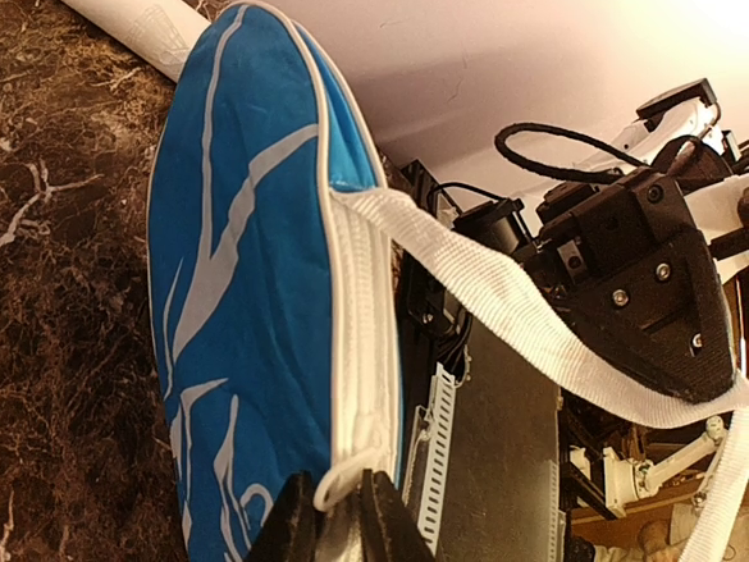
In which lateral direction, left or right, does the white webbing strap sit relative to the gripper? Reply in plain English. The white webbing strap? right.
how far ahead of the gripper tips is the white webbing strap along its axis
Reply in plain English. The white webbing strap is 3.0cm ahead.
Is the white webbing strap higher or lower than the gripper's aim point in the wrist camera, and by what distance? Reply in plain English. Just 3.9cm up.
